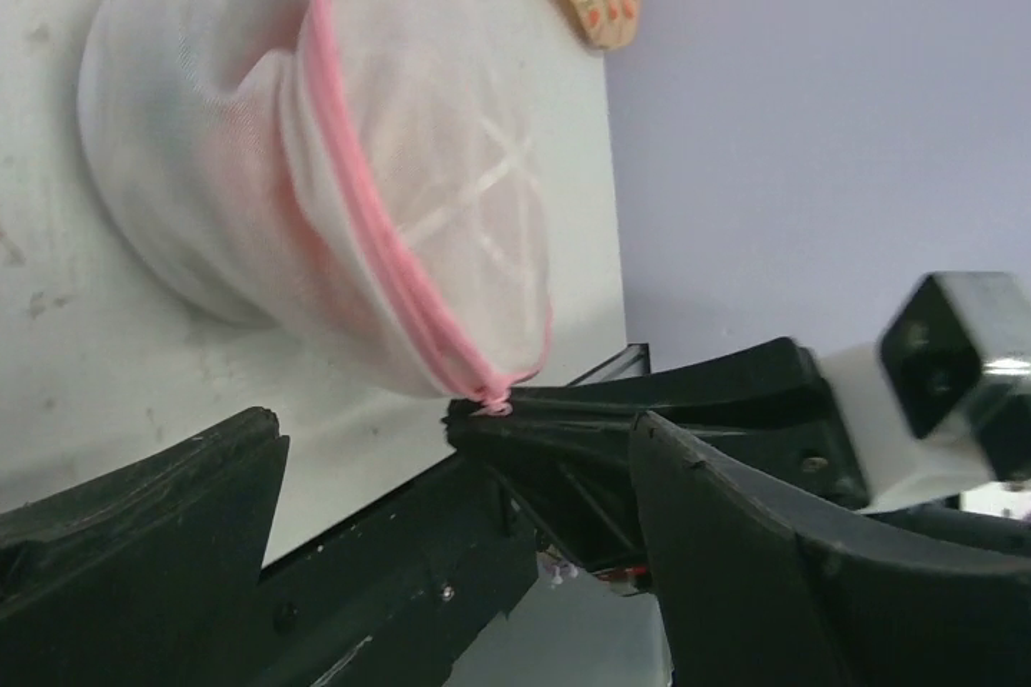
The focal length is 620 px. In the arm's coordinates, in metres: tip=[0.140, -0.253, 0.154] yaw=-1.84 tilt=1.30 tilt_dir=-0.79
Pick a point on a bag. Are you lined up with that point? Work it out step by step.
Bag: pixel (305, 128)
Spot straight below the gripper: (111, 416)
Error right in the picture ≈ -0.019 m (as if seen from straight overhead; perspective puts the point's pixel right of the landing spot)
Error up in the picture ≈ 0.075 m
Picture right, in the arm's axes = (cos(yaw), sin(yaw)) = (cos(-1.84), sin(-1.84)) = (-0.266, -0.964)
Picture up, in the arm's axes = (-sin(yaw), cos(yaw)) = (0.964, -0.266)
Move = error right * picture right + error up * picture up = -0.019 * (-0.266, -0.964) + 0.075 * (0.964, -0.266) = (0.077, -0.002) m
Target = tip + move = (0.140, -0.253) + (0.077, -0.002) = (0.217, -0.255) m
Distance to move = sqrt(0.077^2 + (-0.002)^2) = 0.077 m
Lined up (within 0.02 m)? 0.077 >= 0.02, so no
